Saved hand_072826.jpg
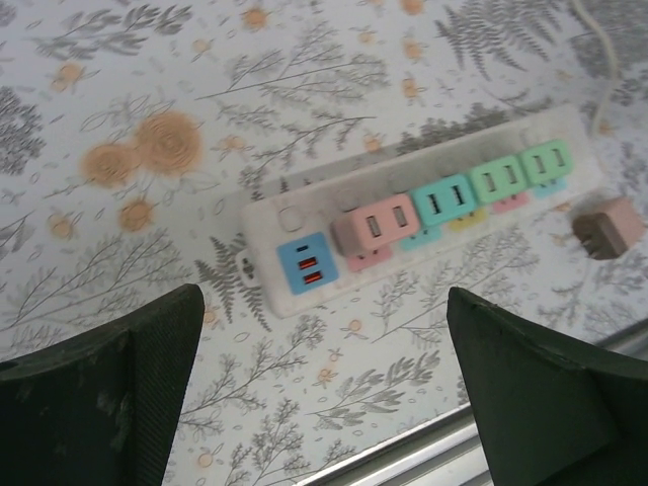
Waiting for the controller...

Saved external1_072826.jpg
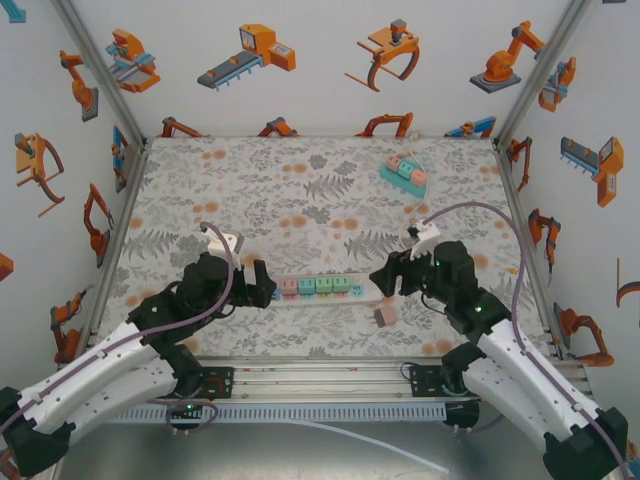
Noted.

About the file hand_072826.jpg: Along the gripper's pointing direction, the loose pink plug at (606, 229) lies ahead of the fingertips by 0.15 m.
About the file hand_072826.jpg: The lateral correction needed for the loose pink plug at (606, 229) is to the right.
